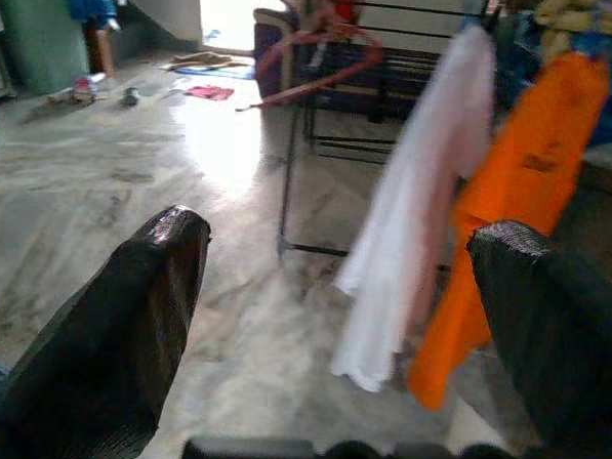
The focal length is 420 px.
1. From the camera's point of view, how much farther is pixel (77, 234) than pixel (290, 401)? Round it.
0.31 meters
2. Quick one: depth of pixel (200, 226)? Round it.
0.10 meters
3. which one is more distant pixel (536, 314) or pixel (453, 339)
Pixel (453, 339)
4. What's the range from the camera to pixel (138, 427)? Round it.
0.07 meters
